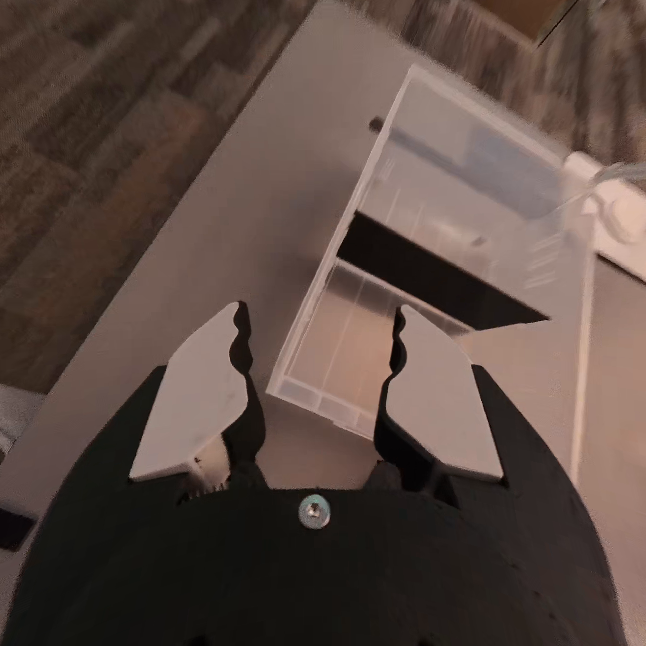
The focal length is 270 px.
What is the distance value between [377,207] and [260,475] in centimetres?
31.4

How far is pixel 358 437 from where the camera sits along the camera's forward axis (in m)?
0.250

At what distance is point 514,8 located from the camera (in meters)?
1.742

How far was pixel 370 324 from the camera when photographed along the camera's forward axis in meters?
0.279

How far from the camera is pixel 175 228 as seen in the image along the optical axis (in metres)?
0.250

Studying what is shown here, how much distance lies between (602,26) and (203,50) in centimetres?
325.7

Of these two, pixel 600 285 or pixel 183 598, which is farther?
pixel 600 285

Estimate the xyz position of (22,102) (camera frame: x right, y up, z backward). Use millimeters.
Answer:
(-1044, 765, -940)

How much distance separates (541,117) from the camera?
5.598 feet

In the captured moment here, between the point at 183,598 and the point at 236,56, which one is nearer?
the point at 183,598

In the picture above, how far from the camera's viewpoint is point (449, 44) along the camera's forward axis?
1.647 m

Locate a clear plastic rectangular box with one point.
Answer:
(437, 223)

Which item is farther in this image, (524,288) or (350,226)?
(524,288)

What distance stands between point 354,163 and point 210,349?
0.312 meters

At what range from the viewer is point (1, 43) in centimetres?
96.8

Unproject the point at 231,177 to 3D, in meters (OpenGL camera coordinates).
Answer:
(-0.093, 0.149, -0.276)

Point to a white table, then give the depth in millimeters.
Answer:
(244, 216), 271 millimeters

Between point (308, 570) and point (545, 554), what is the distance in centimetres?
4.2

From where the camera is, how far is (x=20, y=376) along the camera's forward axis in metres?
0.771
